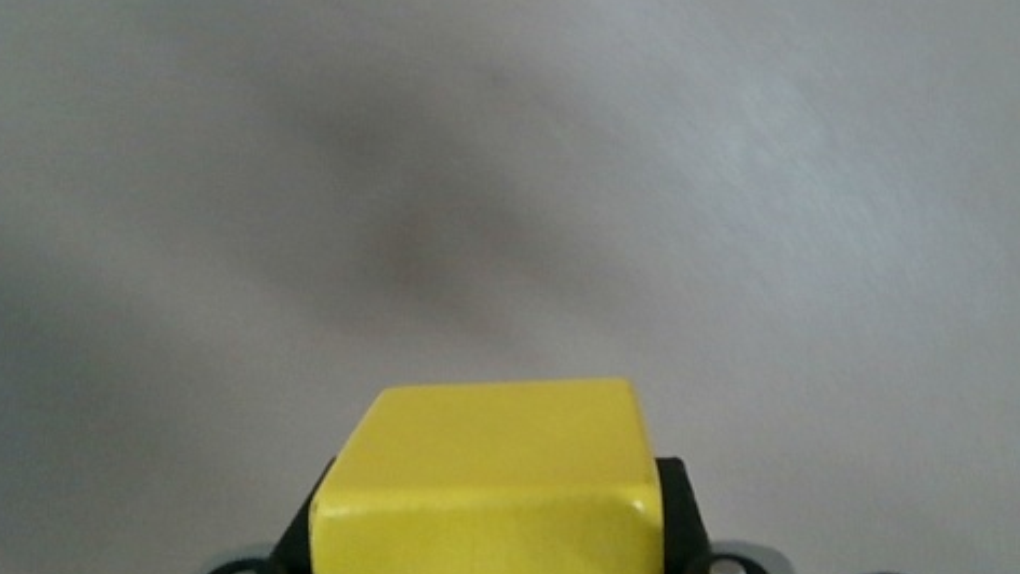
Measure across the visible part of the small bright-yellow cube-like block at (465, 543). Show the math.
Real size ≈ 5.1 cm
Endpoints: (309, 543), (663, 543)
Apparent size = 663 - 309 = 354 px
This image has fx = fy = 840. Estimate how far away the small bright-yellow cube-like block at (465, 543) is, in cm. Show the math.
Distance = focal length · real size / apparent size = 840 · 5.1 / 354 = 12.1 cm
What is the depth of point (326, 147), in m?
0.296
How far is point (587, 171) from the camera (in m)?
0.295
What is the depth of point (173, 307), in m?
0.304
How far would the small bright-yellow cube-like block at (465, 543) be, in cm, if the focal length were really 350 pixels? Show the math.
Distance = focal length · real size / apparent size = 350 · 5.1 / 354 = 5.0 cm
